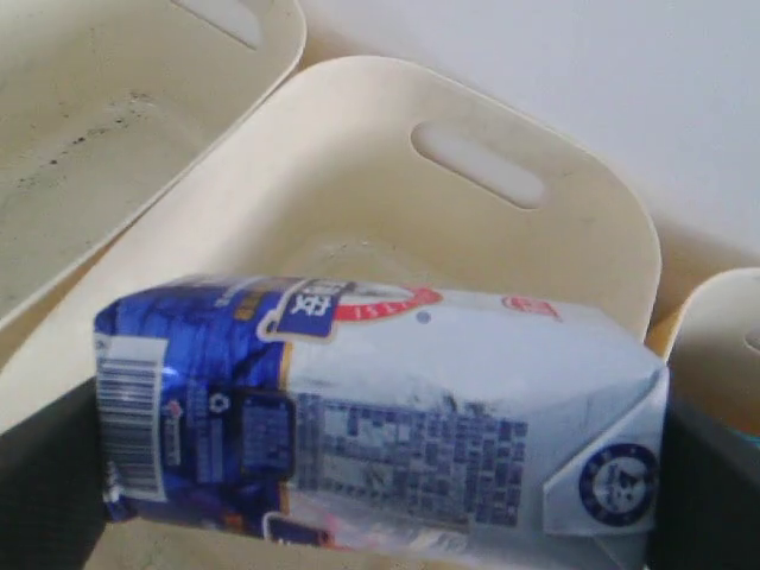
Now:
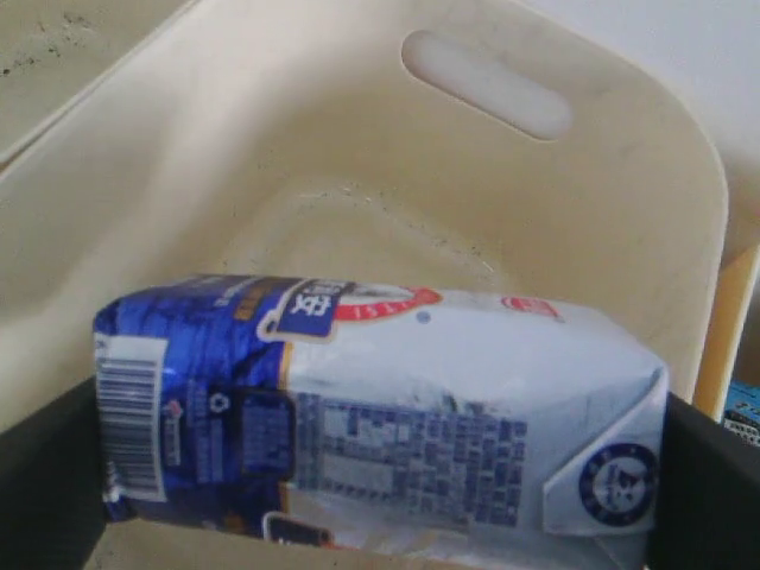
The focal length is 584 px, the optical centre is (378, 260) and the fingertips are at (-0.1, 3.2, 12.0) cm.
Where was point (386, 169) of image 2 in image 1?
[398, 226]
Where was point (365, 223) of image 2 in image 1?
[379, 272]
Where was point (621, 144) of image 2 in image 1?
[584, 215]
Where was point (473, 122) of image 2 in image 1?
[468, 193]
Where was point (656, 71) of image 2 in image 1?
[609, 160]
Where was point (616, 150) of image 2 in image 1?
[581, 219]
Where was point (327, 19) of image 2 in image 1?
[351, 112]
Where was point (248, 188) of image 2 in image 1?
[281, 242]
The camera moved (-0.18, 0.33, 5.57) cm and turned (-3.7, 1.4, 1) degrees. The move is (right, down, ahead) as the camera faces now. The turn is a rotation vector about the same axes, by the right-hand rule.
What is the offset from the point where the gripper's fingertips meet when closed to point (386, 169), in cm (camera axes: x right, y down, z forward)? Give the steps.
Match in image 1: (398, 226)
Lens distortion: small
With the camera's turn undone = (398, 226) rotated by (3.7, -1.4, -1) degrees = (383, 188)
Parallax in y = 188 - 169 = 19 px
Pixels from centre = 188 - 260 = -72 px
Depth = (focal length · move down - pixels from centre · move ahead) / parallax = (584 · 0.33 - (-72) · 5.57) / 19 = (192.72 - (-401.04)) / 19 = 593.76 / 19 = 31.3 cm
Right of the camera = (x - centre x) · depth / focal length = (386 - 378) · 31.3 / 584 = 0.4 cm
Down from the camera = (y - centre y) · depth / focal length = (169 - 260) · 31.3 / 584 = -4.9 cm
Offset = (right, down, depth) - fingertips = (0.4, -4.9, 31.3) - (-0.1, 3.2, 12.0) = (0.5, -8.1, 19.3) cm
If I closed now, would that point be between the fingertips? no
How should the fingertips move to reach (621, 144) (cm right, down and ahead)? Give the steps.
Match in image 1: (584, 215)
Lens distortion: small
With the camera's turn undone = (584, 215) rotated by (3.7, -1.4, -1) degrees = (568, 174)
Parallax in x = 568 - 621 = -53 px
Pixels from centre = 568 - 378 = 190 px
Depth = (focal length · move right - pixels from centre · move ahead) / parallax = (584 · (-0.18) - 190 · 5.57) / (-53) = (-105.12 - 1058.3) / (-53) = -1163.42 / (-53) = 22.0 cm
Right of the camera = (x - centre x) · depth / focal length = (621 - 378) · 22.0 / 584 = 9.2 cm
Down from the camera = (y - centre y) · depth / focal length = (144 - 260) · 22.0 / 584 = -4.4 cm
Offset = (right, down, depth) - fingertips = (9.2, -4.4, 22.0) - (-0.1, 3.2, 12.0) = (9.3, -7.6, 10.0) cm
If I closed now, would that point be between the fingertips? no
